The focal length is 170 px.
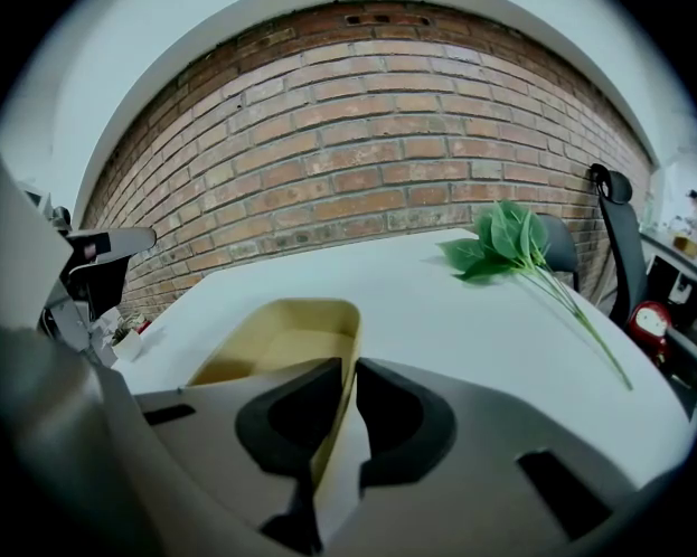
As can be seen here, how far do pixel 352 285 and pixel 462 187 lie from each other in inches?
15.41

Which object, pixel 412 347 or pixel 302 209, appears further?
pixel 302 209

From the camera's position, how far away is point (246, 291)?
32.3 cm

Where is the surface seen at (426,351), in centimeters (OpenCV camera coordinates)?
(7.3, 6.8, 14.2)

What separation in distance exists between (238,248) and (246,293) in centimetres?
22.7

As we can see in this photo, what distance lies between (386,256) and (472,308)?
0.193m

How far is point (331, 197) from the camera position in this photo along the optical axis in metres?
0.388

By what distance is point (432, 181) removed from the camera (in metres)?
0.357

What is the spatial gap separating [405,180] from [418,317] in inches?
13.34

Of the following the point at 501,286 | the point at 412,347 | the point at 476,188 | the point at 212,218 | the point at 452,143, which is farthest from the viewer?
the point at 212,218

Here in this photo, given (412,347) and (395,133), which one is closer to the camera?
(412,347)

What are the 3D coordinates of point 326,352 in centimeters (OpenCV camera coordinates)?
(-2.1, 6.9, 14.9)

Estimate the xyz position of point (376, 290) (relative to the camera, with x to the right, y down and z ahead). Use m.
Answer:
(0.040, 0.017, 0.241)

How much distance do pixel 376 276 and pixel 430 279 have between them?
84mm

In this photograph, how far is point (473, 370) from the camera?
112mm

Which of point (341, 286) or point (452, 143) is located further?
point (452, 143)

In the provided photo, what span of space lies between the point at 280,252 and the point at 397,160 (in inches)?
15.41

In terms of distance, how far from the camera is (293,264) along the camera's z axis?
0.392m

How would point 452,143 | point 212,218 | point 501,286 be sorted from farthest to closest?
point 212,218 > point 452,143 > point 501,286

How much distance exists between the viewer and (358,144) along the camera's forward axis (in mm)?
327

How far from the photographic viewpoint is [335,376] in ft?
0.306

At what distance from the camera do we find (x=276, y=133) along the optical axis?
0.311 m

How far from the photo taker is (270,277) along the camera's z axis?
0.352m
